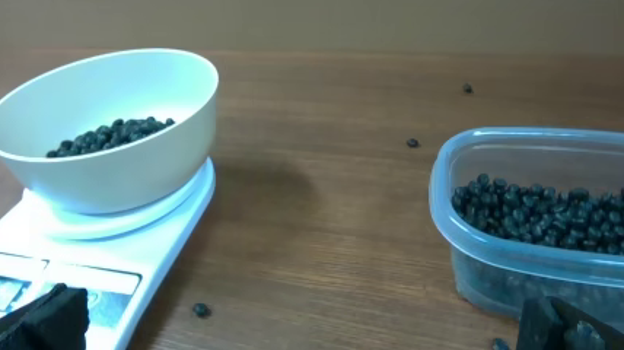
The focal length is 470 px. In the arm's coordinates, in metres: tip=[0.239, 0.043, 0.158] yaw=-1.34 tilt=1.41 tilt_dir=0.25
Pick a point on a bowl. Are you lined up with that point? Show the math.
Bowl: pixel (121, 168)
Spot straight below the gripper: below the picture
Error right in the picture ≈ -0.123 m
Error up in the picture ≈ 0.176 m
Picture right, in the arm's axes = (cos(yaw), sin(yaw)) = (cos(-1.34), sin(-1.34)) = (0.229, -0.973)
Picture up, in the arm's axes = (-sin(yaw), cos(yaw)) = (0.973, 0.229)
Move = error right × picture right + error up × picture up = -0.123 × (0.229, -0.973) + 0.176 × (0.973, 0.229) = (0.143, 0.160) m
Target = tip + move = (0.239, 0.043) + (0.143, 0.160) = (0.382, 0.203) m
Distance to move = √(0.143² + 0.160²) = 0.215 m
Lined up (within 0.02 m)? 0.215 ≥ 0.02, so no
